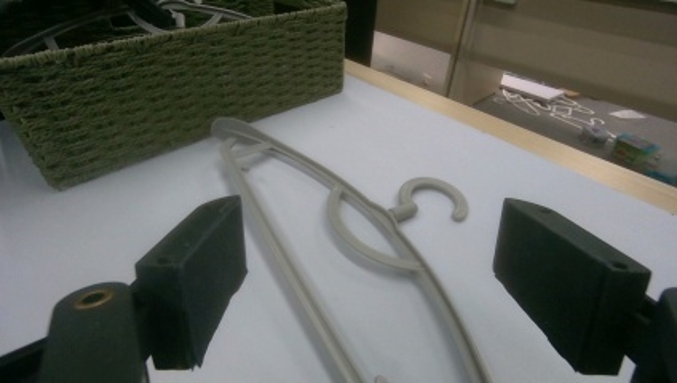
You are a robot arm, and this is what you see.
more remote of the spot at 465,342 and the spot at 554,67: spot at 554,67
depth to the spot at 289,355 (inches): 8
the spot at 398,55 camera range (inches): 97
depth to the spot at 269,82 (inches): 17
